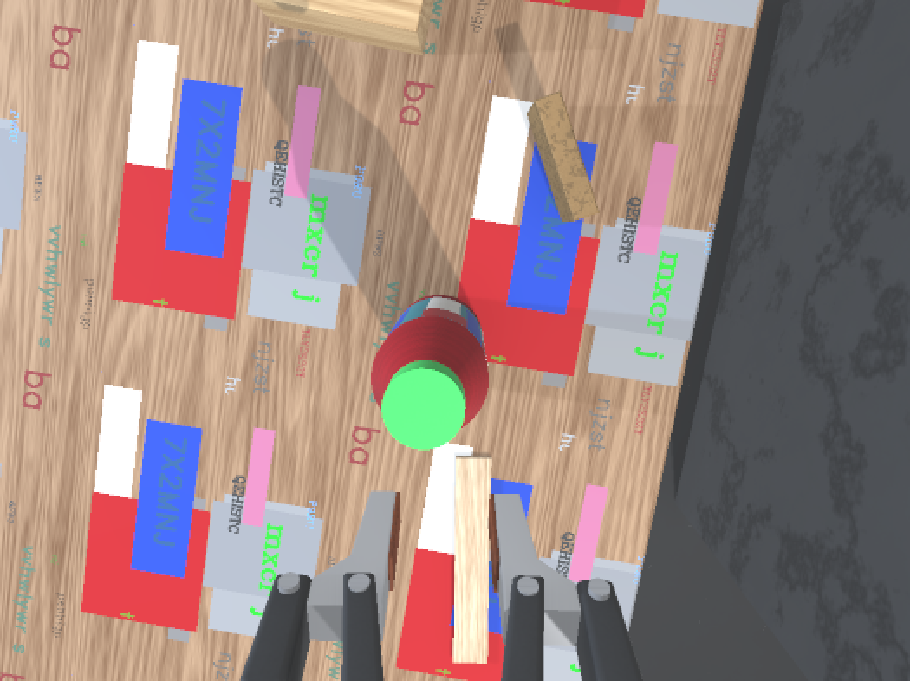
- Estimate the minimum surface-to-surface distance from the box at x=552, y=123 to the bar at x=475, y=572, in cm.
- 14.4 cm.
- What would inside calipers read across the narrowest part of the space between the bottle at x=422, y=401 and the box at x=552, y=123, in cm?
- 7.1 cm.
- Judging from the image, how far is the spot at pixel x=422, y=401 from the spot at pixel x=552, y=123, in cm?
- 15.8 cm.
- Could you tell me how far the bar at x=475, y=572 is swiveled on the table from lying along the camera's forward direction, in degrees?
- 4°.
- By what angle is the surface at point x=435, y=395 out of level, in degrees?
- 0°.
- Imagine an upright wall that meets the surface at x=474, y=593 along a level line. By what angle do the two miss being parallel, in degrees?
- 90°.
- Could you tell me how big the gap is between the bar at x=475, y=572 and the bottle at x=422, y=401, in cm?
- 4.7 cm.
